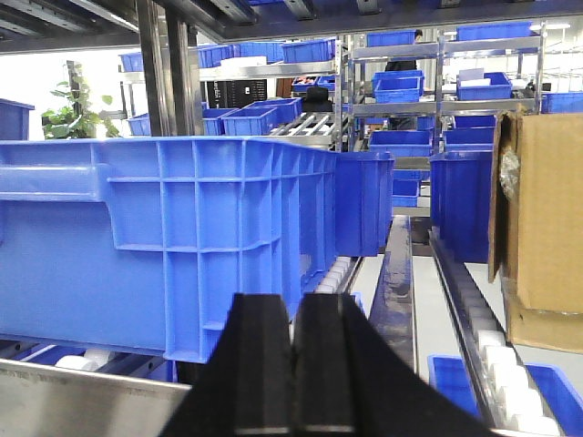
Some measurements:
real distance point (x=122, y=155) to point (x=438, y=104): 2565mm.
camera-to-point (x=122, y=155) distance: 337mm.
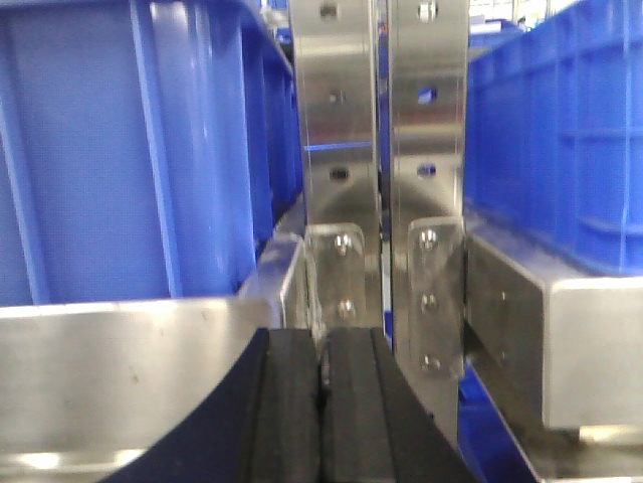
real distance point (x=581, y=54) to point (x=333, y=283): 220mm.
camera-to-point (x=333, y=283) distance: 352mm.
